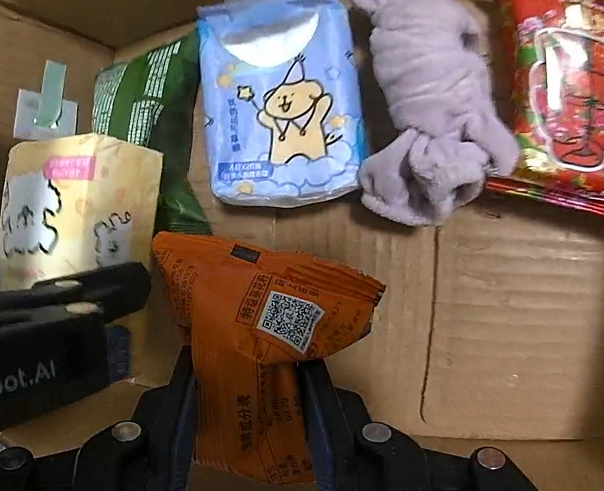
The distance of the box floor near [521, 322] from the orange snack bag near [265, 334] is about 11.7 centimeters.
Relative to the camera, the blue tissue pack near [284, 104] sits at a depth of 14.2 centimeters.
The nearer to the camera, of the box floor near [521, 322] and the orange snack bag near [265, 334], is the orange snack bag.
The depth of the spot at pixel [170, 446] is 7.1 centimeters.
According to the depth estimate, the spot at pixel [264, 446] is 10.1 centimeters from the camera.
